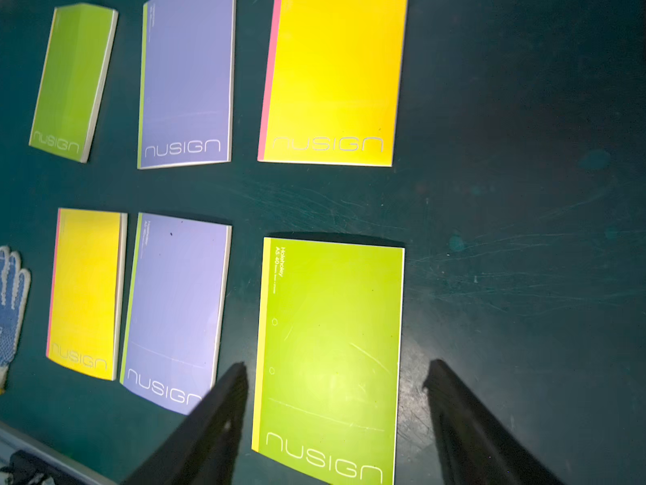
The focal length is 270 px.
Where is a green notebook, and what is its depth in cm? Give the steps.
Location: (331, 357)
Edge pixels: (257, 356), (399, 365)
Size in the image = sqrt((399 - 257)**2 + (365 - 356)**2) = 142 px
True size ~ 15.1 cm
Depth = focal length * true size / size in the image = 270 * 15.1 / 142 = 28.7 cm
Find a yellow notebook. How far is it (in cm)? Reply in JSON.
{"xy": [335, 76], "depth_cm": 28.0}
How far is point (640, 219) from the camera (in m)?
0.20
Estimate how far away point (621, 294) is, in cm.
20.2
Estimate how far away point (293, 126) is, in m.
0.29
